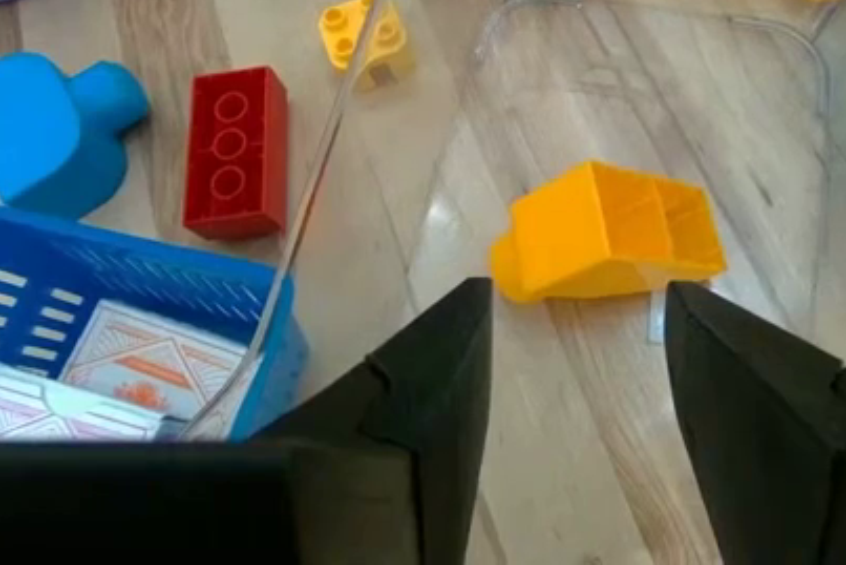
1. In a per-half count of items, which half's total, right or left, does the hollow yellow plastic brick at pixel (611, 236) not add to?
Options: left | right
left
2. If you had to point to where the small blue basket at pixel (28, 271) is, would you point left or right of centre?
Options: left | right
left
